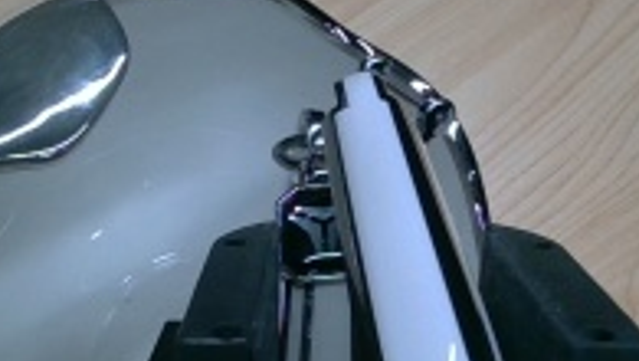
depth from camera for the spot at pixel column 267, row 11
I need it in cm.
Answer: 16.3 cm.
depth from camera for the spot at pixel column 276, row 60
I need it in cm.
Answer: 16.9 cm.
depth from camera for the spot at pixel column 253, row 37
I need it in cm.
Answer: 16.6 cm.
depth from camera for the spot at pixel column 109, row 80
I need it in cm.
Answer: 12.2 cm.
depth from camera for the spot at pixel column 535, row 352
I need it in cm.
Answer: 8.1 cm.
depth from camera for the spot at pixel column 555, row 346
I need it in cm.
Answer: 7.6 cm.
